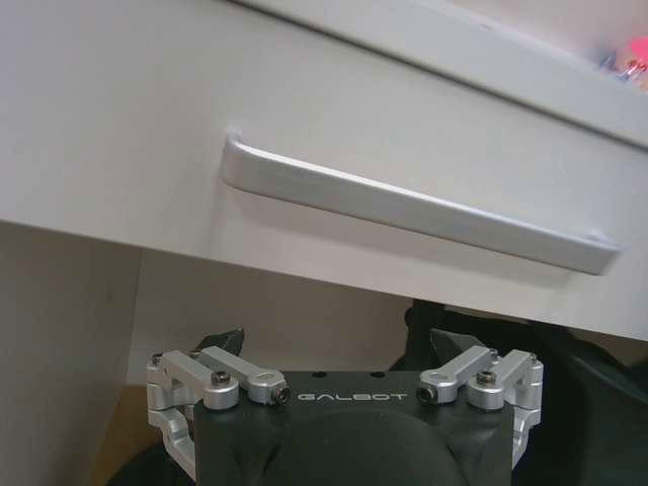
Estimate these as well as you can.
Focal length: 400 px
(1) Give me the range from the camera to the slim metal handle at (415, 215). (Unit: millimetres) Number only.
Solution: 198
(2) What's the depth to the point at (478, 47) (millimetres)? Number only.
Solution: 191
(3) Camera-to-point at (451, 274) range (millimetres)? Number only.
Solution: 232
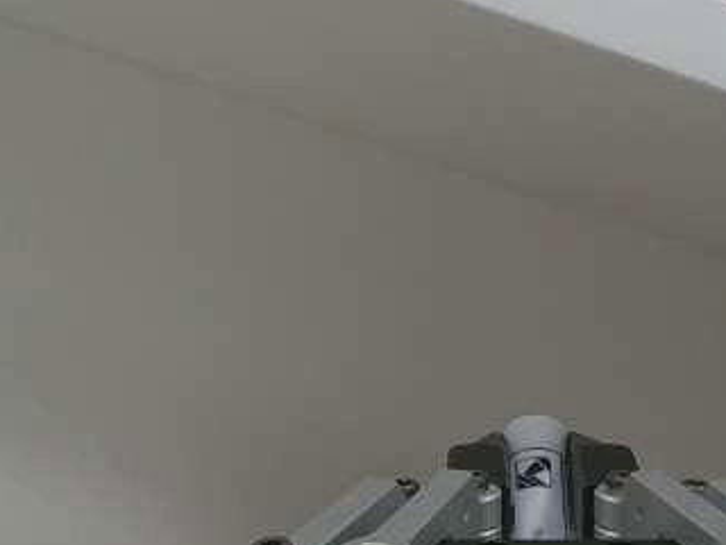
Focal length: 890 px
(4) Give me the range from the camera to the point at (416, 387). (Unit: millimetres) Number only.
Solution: 409
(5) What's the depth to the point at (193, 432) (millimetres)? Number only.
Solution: 419
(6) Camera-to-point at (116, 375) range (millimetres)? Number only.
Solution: 422
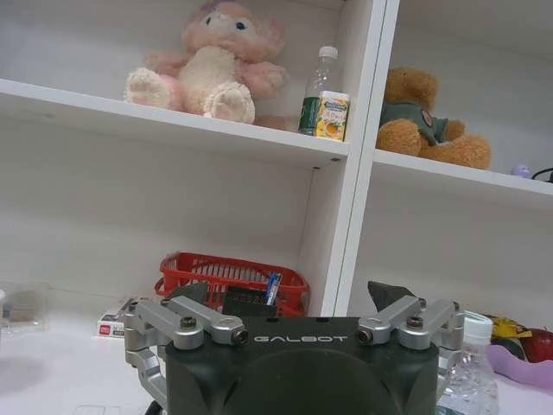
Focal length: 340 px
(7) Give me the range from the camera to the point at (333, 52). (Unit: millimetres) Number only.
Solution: 581
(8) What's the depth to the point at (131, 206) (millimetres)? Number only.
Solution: 689
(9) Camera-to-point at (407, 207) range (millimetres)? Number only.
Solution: 748
